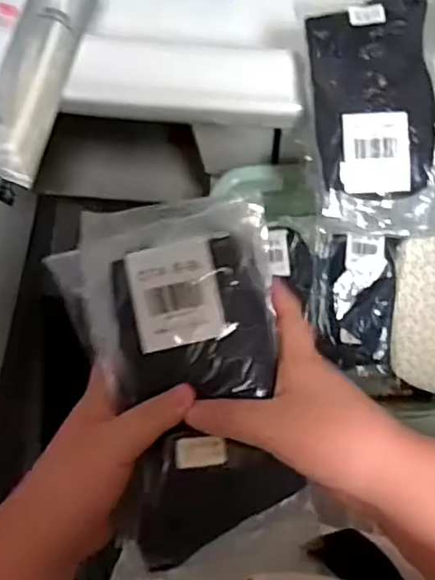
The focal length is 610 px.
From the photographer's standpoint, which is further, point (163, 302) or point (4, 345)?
point (4, 345)

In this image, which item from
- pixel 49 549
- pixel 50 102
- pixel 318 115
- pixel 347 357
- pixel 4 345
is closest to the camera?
pixel 49 549

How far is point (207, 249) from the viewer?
13.32 inches

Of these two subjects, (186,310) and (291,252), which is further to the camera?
(291,252)

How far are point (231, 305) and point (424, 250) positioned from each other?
0.472 meters

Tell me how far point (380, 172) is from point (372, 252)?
326mm

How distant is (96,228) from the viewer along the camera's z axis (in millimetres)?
371

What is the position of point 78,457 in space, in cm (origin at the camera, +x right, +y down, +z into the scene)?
(-7.4, 8.9, 33.8)

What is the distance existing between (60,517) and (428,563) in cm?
18.5

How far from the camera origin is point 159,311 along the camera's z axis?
0.338 m

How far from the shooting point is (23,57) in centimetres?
47.9

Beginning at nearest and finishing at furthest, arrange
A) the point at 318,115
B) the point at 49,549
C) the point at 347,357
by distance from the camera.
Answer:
the point at 49,549
the point at 318,115
the point at 347,357

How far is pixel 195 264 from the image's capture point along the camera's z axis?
33.9cm

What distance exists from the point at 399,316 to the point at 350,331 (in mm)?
72

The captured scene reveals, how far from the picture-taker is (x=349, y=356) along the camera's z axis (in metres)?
0.730

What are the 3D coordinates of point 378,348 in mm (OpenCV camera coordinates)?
(192, 69, 731)

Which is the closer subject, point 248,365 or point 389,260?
point 248,365

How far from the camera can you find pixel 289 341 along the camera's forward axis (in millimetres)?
358

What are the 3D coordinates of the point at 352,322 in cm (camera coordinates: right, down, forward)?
(16.3, 3.8, 73.5)

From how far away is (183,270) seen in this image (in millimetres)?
338

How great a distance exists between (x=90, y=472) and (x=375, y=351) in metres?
0.468

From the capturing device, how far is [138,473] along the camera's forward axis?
13.37 inches

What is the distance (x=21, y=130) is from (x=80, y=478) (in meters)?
0.268
